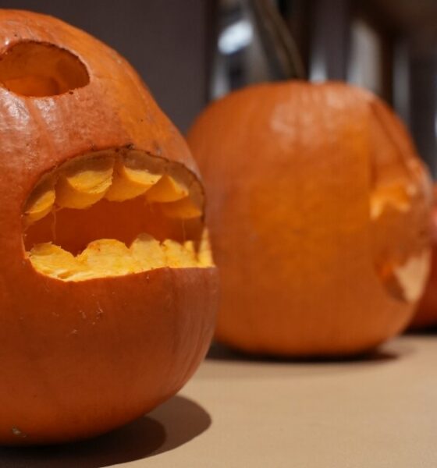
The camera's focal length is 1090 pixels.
<question>Which of these two is further from the camera: the lower tooth row at pixel <117, 257>, the carved pumpkin at pixel <312, 217>?</question>
<answer>The carved pumpkin is deeper.</answer>
<question>Could you work out the distance between the carved pumpkin at pixel <312, 217> and the lower tooth row at pixel <117, 257>?</question>
<answer>363 mm</answer>
<question>Estimate the distance between the camera and the point at <131, 227>.</question>
<answer>Roughly 740 mm from the viewpoint.</answer>
<question>distance the point at <229, 240> and the point at <244, 201></question>
<answer>40 mm or so.</answer>
<question>Give me the range from the camera to the point at <229, 240>.</question>
<answer>It's 1041 mm away.</answer>
<question>What distance separates the point at <211, 161> from the camera?</question>
<answer>Looks like 1065 mm.</answer>
<question>How far is the point at <244, 201> from where the picture was taken?</question>
<answer>Close to 1038 mm.</answer>
<question>Please give distance of the point at <131, 227> from the point at <211, 161>.</question>
<answer>roughly 336 mm</answer>
